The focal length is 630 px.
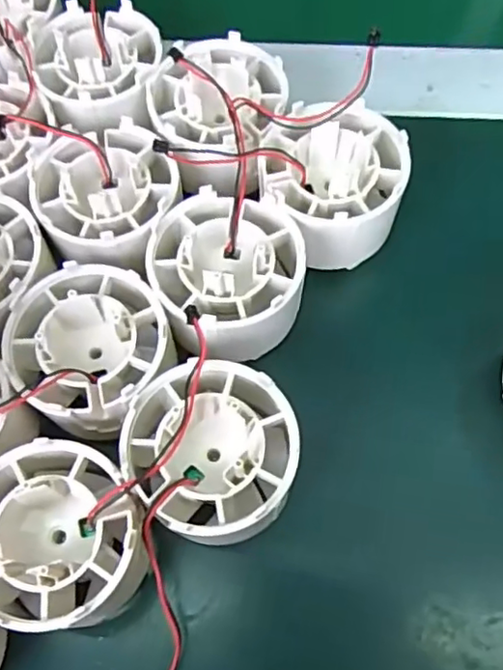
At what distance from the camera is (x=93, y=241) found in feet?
0.705

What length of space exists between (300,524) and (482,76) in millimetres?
211

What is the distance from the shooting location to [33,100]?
239mm

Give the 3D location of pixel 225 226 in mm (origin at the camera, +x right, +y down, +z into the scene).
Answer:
(-9, -37, 219)

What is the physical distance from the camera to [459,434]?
0.220 m

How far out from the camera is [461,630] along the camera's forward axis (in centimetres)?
19.6

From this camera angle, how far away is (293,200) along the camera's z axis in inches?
8.83

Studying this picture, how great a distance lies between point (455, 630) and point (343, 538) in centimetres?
4.5

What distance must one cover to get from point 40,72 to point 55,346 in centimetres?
11.5

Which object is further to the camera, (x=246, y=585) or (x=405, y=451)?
(x=405, y=451)

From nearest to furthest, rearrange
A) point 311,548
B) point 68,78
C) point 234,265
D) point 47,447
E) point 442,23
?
point 47,447
point 311,548
point 234,265
point 68,78
point 442,23

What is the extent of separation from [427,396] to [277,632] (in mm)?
97

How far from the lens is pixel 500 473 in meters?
0.214

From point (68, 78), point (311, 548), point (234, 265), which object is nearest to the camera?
point (311, 548)

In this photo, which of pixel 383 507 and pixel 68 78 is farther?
pixel 68 78

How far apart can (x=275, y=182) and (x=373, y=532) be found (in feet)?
0.409

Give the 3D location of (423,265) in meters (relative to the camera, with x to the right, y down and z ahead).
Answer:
(0.067, -0.027, 0.250)

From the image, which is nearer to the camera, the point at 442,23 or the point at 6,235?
the point at 6,235

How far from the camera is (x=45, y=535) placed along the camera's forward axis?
18.4 centimetres

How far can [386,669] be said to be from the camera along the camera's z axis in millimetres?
192

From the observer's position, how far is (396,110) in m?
0.279

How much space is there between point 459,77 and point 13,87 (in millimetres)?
188

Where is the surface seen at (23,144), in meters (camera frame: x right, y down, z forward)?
(-0.084, -0.070, 0.235)
